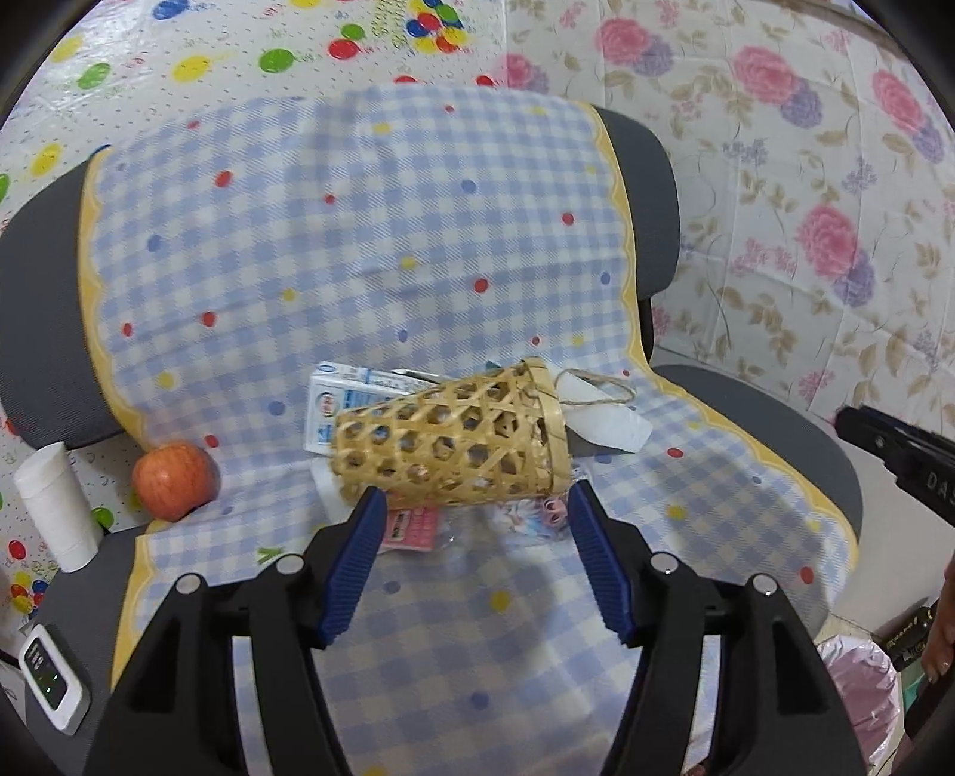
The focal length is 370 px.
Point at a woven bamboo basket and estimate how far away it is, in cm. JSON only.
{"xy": [453, 439], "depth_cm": 19.1}
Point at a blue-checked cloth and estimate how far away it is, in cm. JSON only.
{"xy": [357, 227], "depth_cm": 27.6}
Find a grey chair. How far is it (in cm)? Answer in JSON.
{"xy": [651, 179], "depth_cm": 37.8}
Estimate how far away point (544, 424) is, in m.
0.19
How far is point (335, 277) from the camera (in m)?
0.28
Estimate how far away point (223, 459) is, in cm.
29.5
